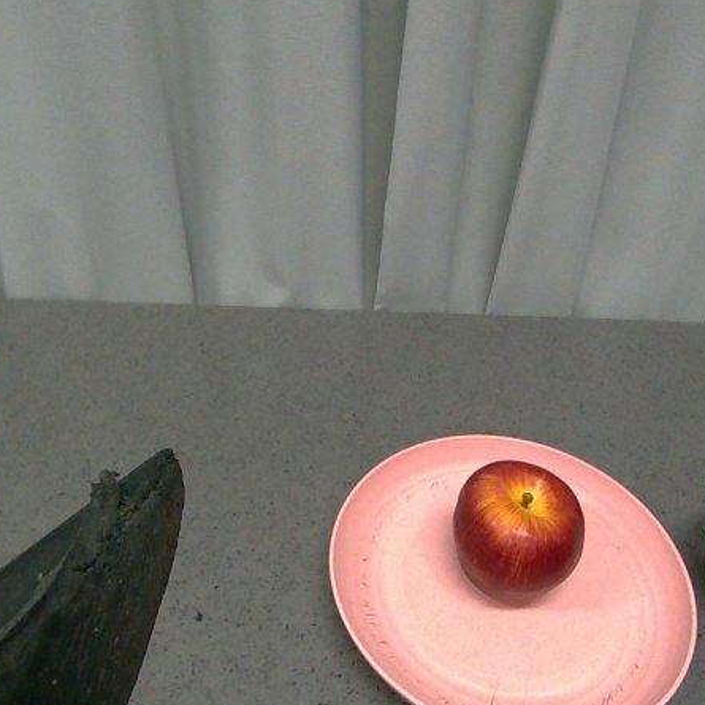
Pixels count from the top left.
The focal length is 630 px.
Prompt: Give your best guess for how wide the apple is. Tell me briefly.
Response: The span of the apple from edge to edge is 0.076 m.

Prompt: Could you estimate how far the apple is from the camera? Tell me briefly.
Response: The distance from the camera to the apple is 0.363 m.

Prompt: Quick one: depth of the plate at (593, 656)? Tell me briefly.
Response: The plate at (593, 656) appears at a camera distance of 0.368 m.

